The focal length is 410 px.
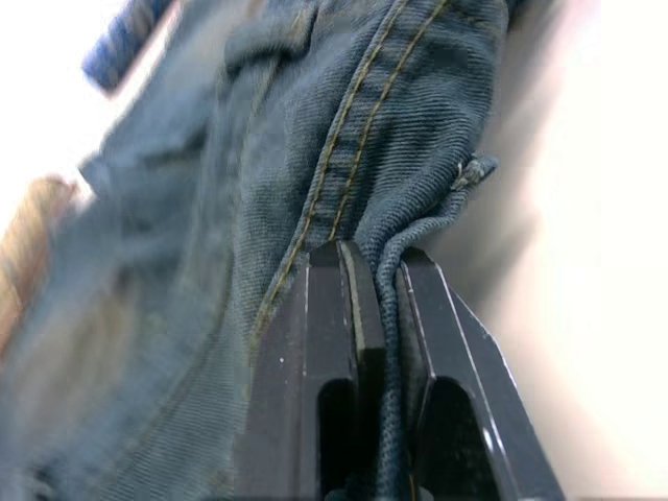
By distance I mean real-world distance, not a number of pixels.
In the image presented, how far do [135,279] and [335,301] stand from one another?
0.561ft

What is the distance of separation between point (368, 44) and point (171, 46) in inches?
11.70

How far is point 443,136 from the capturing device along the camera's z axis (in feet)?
0.314

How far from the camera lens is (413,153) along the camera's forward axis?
9.5 cm

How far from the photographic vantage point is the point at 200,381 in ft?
0.435

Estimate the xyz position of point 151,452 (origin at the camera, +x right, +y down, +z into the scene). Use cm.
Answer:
(-5.7, 6.5, 13.0)

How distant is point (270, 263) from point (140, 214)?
0.150 metres

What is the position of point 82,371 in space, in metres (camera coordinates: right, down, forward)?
(-0.120, 0.059, 0.196)

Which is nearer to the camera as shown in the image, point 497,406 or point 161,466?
point 497,406

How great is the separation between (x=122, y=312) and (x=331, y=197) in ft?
0.506

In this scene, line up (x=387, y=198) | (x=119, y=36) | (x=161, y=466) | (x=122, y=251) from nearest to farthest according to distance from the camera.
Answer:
(x=387, y=198) → (x=161, y=466) → (x=122, y=251) → (x=119, y=36)

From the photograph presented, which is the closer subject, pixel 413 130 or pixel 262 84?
pixel 413 130

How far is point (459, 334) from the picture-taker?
63 mm

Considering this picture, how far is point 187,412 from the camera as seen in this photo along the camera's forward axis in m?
0.130

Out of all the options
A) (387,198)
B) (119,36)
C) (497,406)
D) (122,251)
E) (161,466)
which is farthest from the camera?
(119,36)

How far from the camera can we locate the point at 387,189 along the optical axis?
9.4cm

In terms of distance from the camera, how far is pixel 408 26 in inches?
3.84

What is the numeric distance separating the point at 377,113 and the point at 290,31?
0.066 m

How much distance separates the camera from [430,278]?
0.072 metres

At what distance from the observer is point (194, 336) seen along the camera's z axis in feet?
0.473

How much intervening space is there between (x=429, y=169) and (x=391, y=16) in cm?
4.0

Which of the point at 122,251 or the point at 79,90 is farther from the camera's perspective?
the point at 79,90

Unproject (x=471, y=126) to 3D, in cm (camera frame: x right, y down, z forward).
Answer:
(3.3, -2.9, 9.6)
